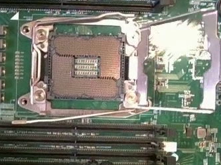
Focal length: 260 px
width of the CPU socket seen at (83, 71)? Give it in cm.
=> 5.8 centimetres
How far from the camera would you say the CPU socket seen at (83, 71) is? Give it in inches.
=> 7.9 inches
